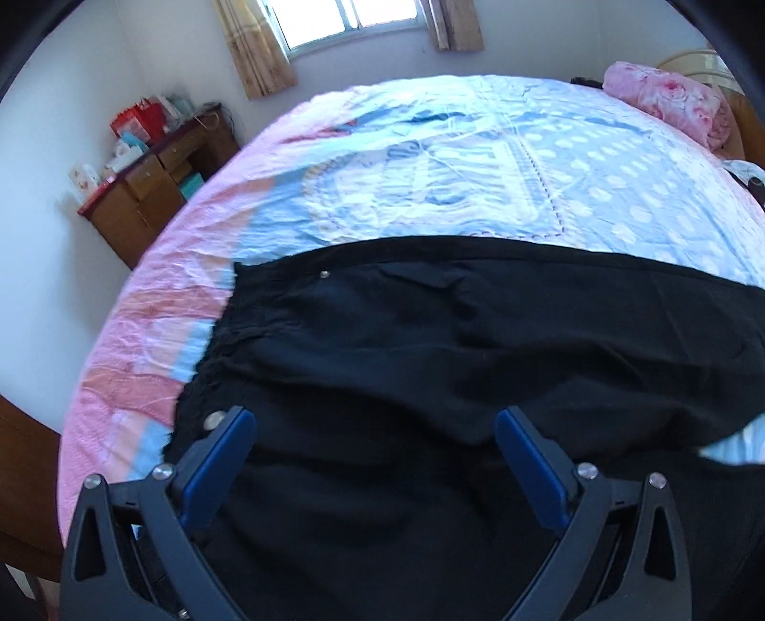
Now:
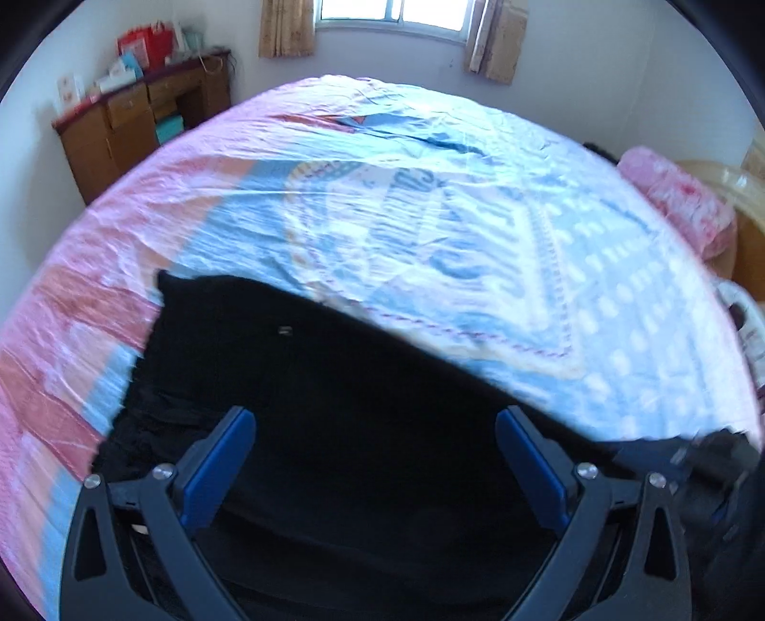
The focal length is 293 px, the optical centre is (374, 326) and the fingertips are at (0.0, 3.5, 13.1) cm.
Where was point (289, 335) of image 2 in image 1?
[327, 277]
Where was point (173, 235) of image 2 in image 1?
[225, 242]
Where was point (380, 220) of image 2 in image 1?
[381, 185]
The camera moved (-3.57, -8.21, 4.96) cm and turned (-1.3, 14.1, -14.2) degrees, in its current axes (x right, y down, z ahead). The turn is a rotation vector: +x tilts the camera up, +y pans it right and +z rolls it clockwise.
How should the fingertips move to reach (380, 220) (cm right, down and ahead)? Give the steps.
Match in image 1: (381, 185)
Lens distortion: too large to triangulate
Depth by eye: about 29.1 cm
Right of the camera: about 0.7 cm
Down from the camera: about -11.0 cm
Offset = (right, down, depth) - fingertips = (0.7, -11.0, 29.1) - (0.0, 3.5, 13.1) = (0.7, -14.5, 16.0) cm
Between the fingers? no
